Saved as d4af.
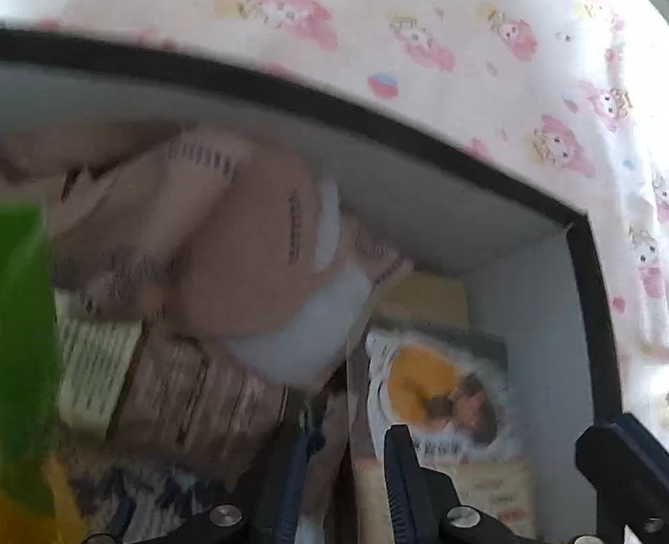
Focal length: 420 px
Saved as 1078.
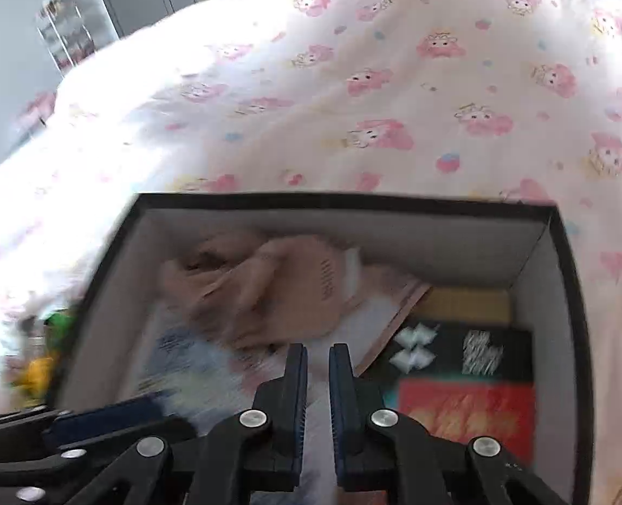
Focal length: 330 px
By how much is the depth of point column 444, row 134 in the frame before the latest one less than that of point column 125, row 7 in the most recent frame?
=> 1.557 m
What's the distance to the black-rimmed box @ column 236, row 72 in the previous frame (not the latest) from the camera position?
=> 0.113 m
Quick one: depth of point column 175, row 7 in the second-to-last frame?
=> 0.222 m
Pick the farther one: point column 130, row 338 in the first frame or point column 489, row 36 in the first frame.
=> Point column 489, row 36 in the first frame
